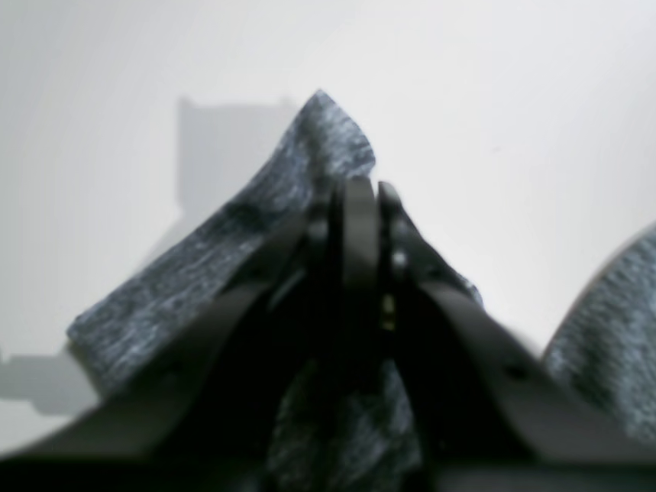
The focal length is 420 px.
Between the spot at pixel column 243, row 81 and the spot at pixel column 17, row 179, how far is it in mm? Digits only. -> 70
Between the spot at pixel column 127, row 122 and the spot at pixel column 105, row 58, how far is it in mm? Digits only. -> 18
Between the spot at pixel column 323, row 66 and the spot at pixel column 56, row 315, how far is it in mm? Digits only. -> 106
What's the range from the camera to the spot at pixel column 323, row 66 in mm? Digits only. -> 119
